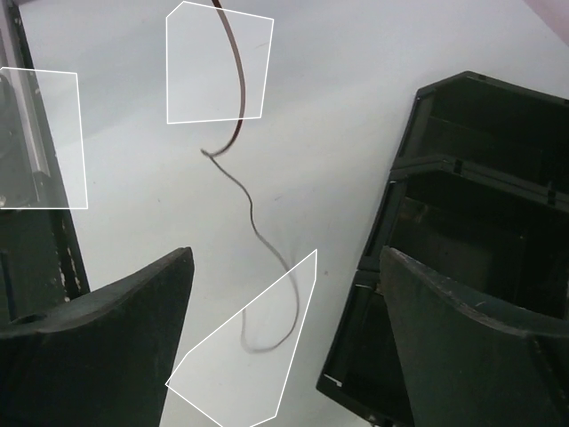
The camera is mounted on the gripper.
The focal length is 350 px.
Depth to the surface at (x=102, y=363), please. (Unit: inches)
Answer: 3.1
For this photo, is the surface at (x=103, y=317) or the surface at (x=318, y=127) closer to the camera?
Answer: surface at (x=103, y=317)
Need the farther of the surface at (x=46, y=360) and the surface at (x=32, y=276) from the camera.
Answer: surface at (x=32, y=276)
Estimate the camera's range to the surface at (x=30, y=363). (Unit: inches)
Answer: 2.2
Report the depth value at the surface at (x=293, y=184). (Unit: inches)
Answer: 16.7
